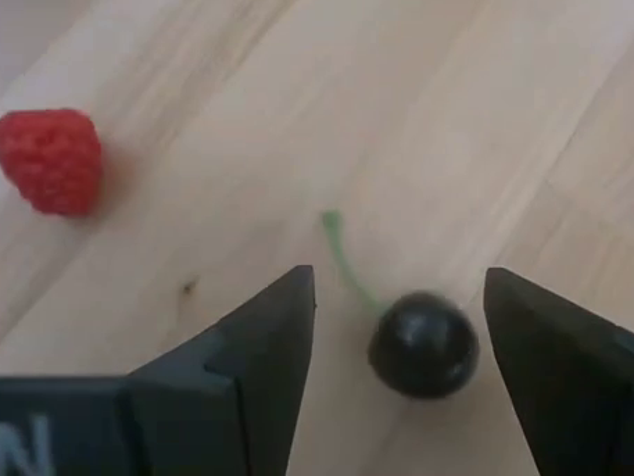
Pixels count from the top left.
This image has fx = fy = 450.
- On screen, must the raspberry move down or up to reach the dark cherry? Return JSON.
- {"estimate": "down"}
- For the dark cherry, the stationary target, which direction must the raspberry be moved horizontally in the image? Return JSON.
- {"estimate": "right"}
